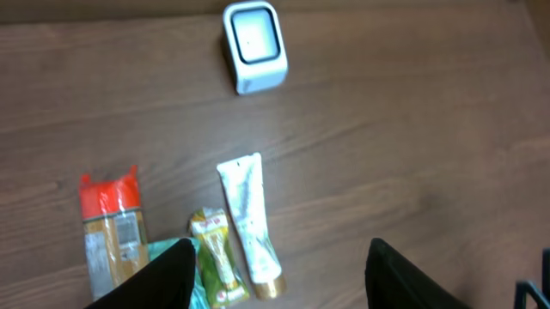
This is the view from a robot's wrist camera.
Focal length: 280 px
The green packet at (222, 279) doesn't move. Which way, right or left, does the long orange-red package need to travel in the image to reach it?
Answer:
Right
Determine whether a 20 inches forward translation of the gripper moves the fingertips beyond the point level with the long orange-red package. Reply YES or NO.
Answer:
YES
